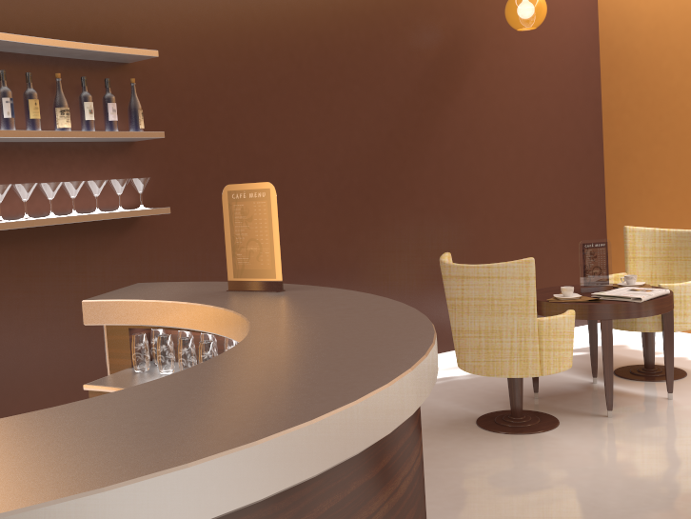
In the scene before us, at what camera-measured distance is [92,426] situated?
58.9 inches

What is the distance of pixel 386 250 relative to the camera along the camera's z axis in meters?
6.28

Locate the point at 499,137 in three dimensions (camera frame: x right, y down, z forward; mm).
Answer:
(1234, -982, 6852)

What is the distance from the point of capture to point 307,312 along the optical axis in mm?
2635

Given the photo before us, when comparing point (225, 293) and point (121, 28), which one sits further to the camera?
point (121, 28)

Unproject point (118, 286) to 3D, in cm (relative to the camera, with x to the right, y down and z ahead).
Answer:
(-128, 15, 470)

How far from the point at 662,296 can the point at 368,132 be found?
2284 mm

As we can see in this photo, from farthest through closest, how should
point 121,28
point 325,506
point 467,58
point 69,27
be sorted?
1. point 467,58
2. point 121,28
3. point 69,27
4. point 325,506

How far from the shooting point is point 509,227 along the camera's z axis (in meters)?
6.95

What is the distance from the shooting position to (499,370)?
4.74 metres

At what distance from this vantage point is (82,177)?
4.49 metres

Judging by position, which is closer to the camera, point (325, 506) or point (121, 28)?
point (325, 506)

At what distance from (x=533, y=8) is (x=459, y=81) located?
82 centimetres

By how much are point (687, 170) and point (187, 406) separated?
5.99m

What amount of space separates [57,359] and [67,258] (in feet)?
1.75

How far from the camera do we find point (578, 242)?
24.1 feet

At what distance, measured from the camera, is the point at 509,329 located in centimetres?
468

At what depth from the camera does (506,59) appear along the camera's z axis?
6850 millimetres

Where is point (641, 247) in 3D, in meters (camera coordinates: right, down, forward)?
(2.16, -0.09, 6.32)

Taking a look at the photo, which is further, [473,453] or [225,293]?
[473,453]

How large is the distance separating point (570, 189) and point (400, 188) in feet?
5.81

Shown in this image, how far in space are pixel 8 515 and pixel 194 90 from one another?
4265 millimetres

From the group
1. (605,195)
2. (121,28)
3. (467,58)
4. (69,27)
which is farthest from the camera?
(605,195)
